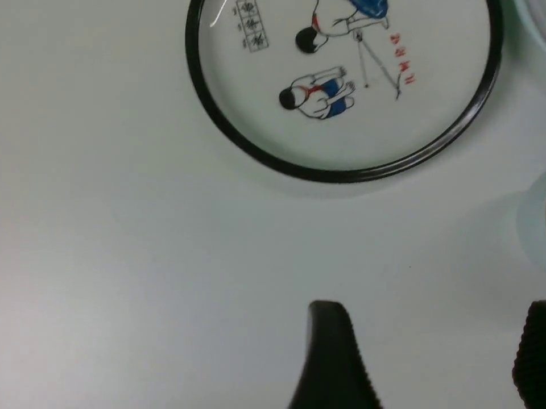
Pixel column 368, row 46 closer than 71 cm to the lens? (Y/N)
Y
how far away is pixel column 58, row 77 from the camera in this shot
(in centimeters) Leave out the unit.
34.8
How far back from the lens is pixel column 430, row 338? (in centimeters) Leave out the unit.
31.5
